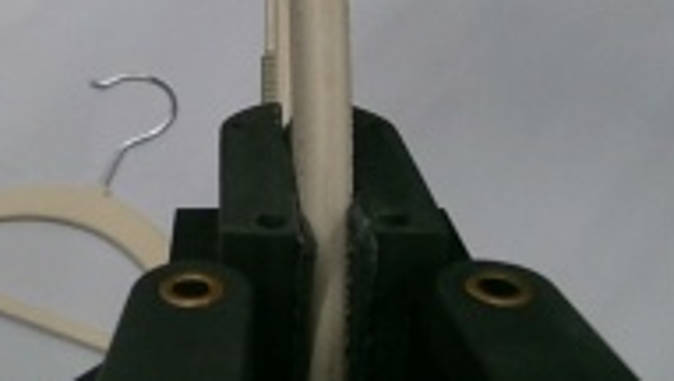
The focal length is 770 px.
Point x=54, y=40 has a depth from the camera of 42.4 centimeters.
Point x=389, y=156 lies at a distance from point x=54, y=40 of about 38.0 centimeters.
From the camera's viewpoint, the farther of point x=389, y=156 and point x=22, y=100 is point x=22, y=100.
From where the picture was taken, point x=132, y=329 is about 6.7 centimeters away.
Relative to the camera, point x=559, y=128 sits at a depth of 41.7 centimeters.
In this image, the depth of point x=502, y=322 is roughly 7.1 centimeters.
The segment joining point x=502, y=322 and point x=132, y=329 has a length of 3.3 centimeters.
